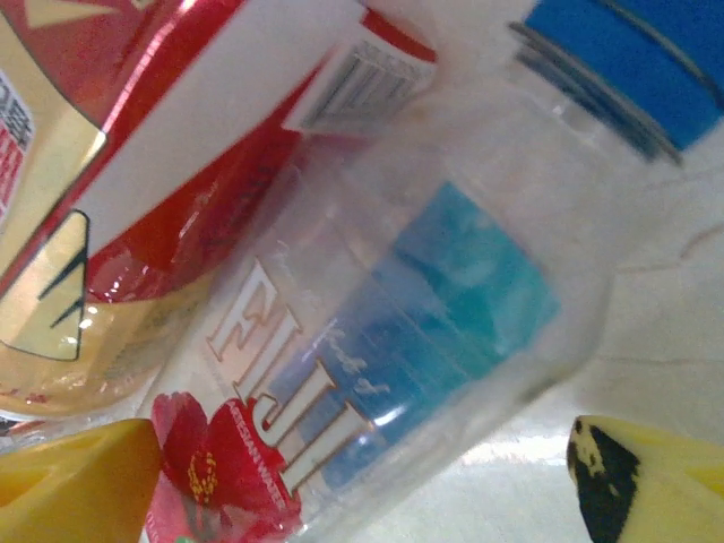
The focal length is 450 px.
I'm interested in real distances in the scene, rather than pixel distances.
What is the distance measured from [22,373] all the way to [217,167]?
0.270 ft

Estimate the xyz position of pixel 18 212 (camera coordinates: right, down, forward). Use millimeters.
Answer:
(-61, -11, 79)

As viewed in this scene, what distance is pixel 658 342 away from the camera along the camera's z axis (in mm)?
92

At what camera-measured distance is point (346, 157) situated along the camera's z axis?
11.8cm

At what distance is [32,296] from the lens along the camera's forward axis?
3.52 inches

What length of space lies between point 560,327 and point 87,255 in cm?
9.9

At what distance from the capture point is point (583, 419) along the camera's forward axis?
8.9cm

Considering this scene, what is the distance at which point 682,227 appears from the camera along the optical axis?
0.09 metres

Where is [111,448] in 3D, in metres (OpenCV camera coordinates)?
(-0.043, 0.031, 0.077)

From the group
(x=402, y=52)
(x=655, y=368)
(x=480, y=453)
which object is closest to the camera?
(x=402, y=52)

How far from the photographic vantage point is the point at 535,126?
0.10 meters

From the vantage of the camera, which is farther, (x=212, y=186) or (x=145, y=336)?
(x=145, y=336)

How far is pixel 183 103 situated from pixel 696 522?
0.09 m

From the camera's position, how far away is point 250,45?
56mm

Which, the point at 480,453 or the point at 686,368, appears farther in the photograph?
the point at 480,453

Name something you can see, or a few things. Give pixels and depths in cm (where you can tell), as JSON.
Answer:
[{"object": "red-and-yellow bottle", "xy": [125, 157], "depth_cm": 6.7}, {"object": "clear Fiji bottle", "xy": [430, 329]}]

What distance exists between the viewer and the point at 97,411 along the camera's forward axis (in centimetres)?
13.5
